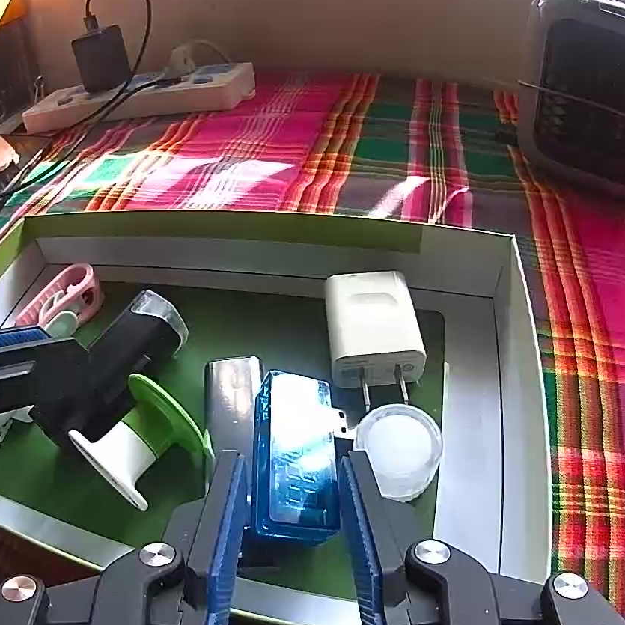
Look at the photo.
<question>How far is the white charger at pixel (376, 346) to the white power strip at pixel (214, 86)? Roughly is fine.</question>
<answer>32 cm</answer>
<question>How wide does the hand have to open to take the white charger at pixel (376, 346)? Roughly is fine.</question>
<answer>3 cm</answer>
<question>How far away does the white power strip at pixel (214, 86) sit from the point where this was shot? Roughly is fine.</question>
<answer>35 cm</answer>
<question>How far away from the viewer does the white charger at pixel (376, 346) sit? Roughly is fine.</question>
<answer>15 cm</answer>
